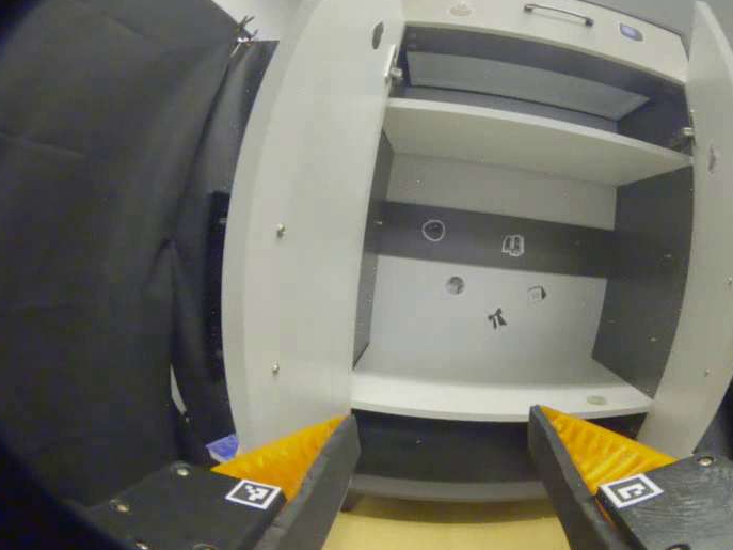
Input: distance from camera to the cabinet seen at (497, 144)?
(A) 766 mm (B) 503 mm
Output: (B) 503 mm
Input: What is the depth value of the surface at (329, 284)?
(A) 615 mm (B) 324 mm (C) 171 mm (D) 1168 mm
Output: (B) 324 mm
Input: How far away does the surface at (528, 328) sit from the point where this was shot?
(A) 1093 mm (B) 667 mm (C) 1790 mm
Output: (B) 667 mm
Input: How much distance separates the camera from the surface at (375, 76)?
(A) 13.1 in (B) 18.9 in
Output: (A) 13.1 in
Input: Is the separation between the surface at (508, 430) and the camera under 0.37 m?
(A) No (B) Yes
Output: (A) No
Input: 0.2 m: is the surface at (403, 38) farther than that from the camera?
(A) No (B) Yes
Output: (B) Yes
